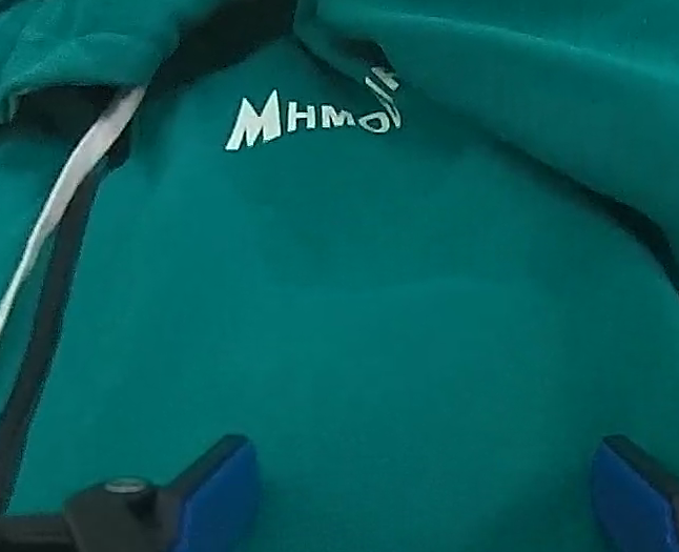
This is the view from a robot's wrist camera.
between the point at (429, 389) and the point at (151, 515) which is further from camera The point at (429, 389), it's more distant.
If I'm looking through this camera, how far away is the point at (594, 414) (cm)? That's 15.9 centimetres.
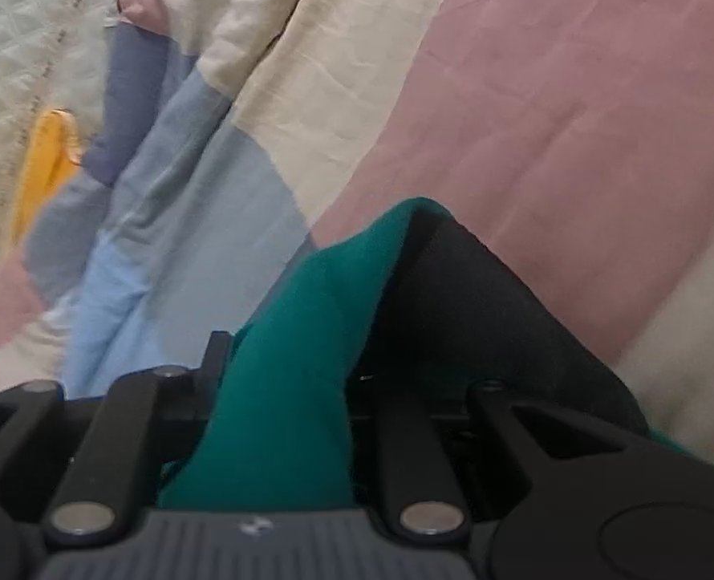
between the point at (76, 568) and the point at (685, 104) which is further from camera The point at (685, 104), it's more distant.
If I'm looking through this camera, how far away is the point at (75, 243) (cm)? That's 49.1 centimetres.
